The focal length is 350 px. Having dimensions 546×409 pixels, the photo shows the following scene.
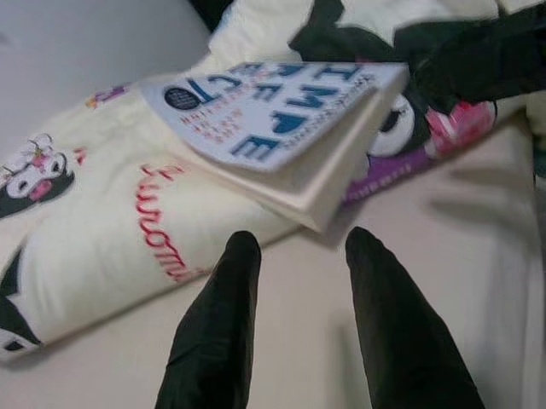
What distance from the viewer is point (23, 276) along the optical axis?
0.976 ft

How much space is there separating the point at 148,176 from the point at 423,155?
23.1 centimetres

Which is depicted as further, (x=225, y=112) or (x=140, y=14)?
(x=140, y=14)

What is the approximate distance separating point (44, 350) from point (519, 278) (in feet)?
1.431

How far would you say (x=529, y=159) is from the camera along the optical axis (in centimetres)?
26.8

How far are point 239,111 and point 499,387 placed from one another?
256mm

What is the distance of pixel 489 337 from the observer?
0.194m

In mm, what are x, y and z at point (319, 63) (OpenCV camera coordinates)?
(39, -123, 302)

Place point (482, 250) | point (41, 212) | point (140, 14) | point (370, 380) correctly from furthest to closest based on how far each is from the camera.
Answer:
point (140, 14) → point (41, 212) → point (482, 250) → point (370, 380)

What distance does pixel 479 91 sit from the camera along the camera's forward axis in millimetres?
168

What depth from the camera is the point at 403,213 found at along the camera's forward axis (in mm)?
262

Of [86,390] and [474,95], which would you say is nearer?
[474,95]

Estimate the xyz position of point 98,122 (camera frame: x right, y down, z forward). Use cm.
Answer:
(-30.4, -14.0, 59.4)

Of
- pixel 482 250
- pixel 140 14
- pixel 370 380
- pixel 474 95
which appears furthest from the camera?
pixel 140 14

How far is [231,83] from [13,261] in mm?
254

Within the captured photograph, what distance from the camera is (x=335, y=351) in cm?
22.2

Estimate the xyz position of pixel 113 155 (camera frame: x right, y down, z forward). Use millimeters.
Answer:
(-158, -47, 337)

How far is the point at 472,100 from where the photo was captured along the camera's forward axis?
0.580 ft

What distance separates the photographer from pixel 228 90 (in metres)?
0.330

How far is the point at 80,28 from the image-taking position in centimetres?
76.1

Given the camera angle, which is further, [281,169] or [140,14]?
[140,14]

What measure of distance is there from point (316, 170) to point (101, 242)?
0.193 metres

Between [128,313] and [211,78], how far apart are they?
0.806 ft
